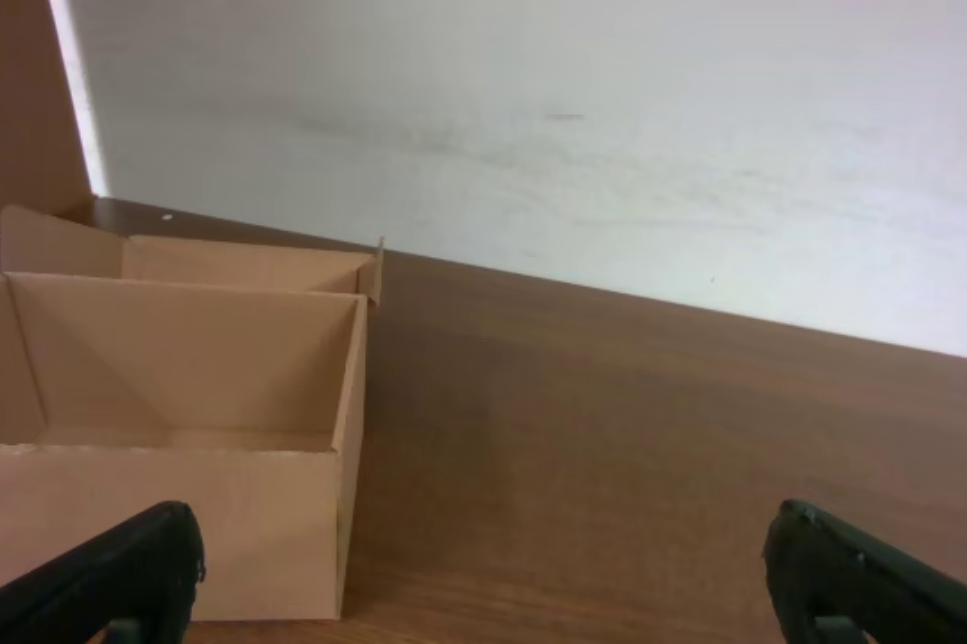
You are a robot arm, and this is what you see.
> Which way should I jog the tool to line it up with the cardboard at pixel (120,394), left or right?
Left
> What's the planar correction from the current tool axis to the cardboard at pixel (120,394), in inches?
Left by 8.7 inches; down by 4.6 inches
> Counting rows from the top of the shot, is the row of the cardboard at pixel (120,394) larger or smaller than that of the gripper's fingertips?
Smaller
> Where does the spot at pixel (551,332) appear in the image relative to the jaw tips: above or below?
Above
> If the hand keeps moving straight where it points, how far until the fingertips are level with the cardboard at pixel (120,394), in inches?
8.6 inches
